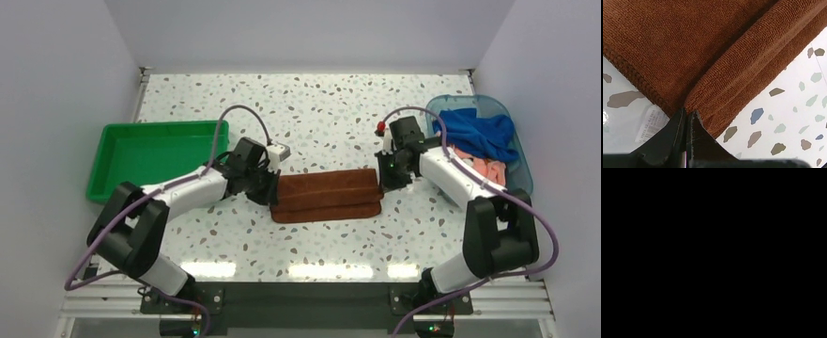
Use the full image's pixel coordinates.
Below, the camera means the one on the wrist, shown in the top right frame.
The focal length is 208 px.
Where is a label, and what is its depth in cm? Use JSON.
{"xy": [650, 127], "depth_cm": 17.1}
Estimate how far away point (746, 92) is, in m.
0.178
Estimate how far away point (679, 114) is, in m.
0.128
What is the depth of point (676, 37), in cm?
15.0
